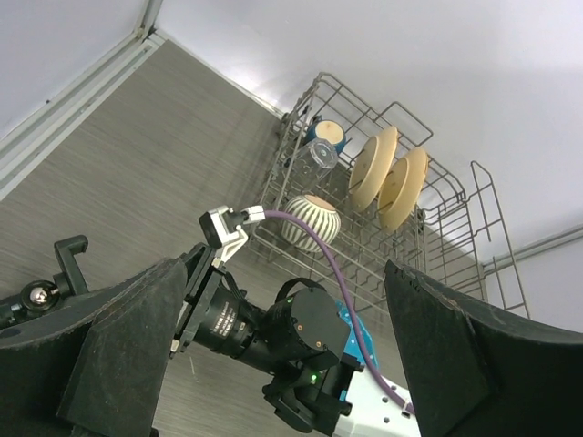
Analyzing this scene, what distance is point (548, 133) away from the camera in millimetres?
804

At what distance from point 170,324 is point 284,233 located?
18.90 inches

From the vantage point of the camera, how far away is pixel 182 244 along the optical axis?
573mm

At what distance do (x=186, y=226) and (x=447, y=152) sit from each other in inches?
26.33

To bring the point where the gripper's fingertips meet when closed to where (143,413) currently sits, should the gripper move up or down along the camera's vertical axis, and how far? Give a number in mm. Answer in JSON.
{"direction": "down", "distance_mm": 39}

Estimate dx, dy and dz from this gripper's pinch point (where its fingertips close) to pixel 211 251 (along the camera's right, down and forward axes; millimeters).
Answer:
(-71, 11, 179)

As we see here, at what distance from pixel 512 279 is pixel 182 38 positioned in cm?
113.1

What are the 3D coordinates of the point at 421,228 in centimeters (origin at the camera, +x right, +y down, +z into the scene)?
(36.4, 2.2, 100.8)

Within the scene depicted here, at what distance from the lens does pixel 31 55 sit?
1.568 ft

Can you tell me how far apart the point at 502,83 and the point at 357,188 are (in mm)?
380

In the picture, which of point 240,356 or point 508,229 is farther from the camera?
point 508,229

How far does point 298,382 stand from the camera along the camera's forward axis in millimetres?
339

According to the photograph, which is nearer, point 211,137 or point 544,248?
point 211,137

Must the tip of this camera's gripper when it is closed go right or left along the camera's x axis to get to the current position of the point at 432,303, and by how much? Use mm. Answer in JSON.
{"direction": "right", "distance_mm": 42}

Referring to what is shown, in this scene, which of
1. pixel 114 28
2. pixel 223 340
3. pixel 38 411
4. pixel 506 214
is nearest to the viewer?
pixel 38 411

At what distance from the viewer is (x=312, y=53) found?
78.3 centimetres

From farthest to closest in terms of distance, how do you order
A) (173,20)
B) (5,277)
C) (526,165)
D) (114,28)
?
(526,165), (173,20), (114,28), (5,277)

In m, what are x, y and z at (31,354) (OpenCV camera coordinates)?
(-0.044, 0.022, 0.059)

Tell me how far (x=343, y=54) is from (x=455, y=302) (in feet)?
2.562

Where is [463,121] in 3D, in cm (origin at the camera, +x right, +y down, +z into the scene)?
(39.8, -23.0, 82.6)

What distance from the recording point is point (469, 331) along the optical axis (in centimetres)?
8.0

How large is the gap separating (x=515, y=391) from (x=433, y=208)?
104.8cm

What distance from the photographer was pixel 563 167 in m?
0.856

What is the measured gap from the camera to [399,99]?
0.821m

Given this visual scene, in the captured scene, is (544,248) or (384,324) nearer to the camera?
(384,324)

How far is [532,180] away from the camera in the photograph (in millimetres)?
903

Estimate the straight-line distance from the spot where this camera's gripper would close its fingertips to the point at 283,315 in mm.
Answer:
170
